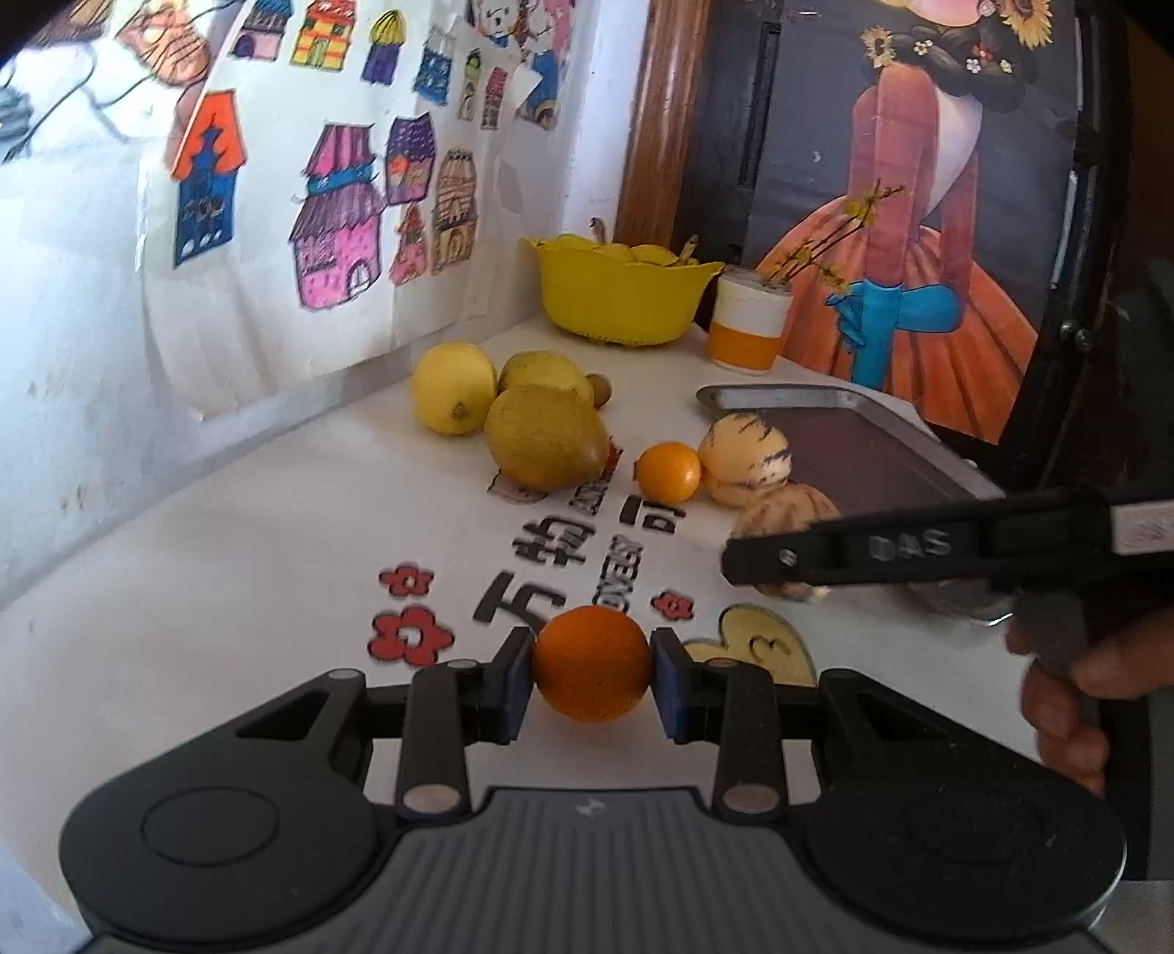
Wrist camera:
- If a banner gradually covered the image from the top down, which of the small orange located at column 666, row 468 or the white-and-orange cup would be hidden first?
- The white-and-orange cup.
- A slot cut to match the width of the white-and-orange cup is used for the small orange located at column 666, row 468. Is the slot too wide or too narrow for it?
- Too wide.
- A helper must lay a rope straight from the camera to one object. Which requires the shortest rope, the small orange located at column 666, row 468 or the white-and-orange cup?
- The small orange.
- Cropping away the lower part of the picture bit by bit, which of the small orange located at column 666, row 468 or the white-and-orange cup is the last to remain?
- The white-and-orange cup.
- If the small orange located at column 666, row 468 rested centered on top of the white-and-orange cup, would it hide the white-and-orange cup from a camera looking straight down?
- No.
